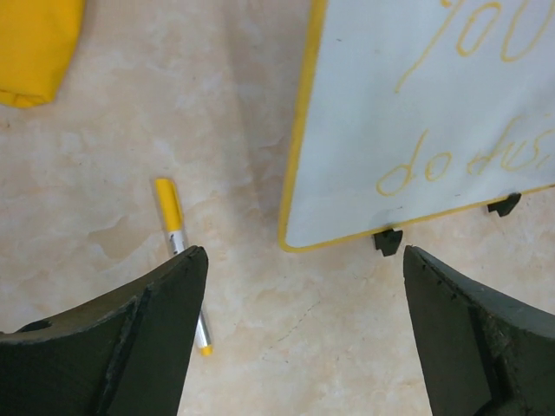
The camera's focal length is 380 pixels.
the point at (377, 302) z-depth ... 13.8 inches.
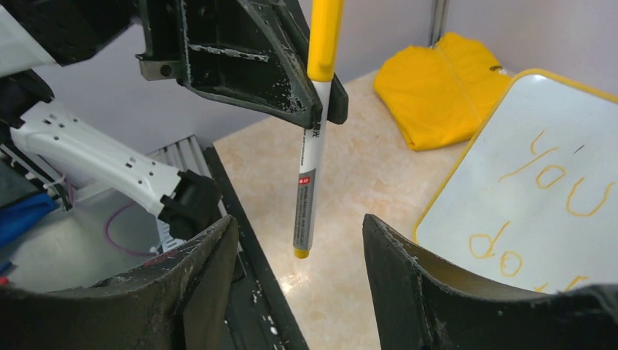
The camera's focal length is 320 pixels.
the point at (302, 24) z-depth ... 5.6 inches.
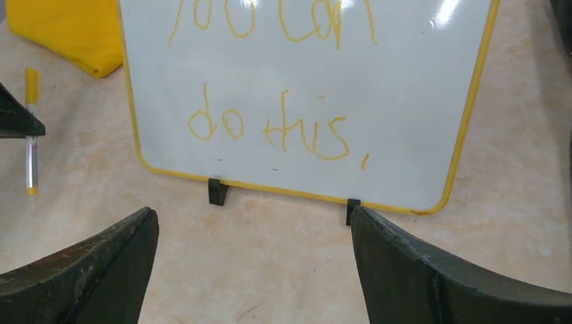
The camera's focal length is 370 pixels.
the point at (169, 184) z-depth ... 17.8 inches.
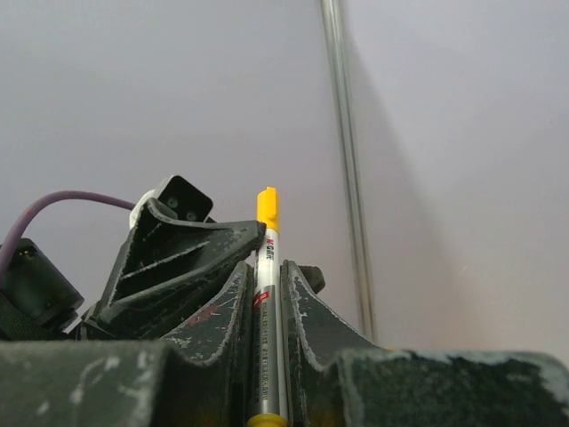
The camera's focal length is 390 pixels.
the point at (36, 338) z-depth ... 9.3 inches.
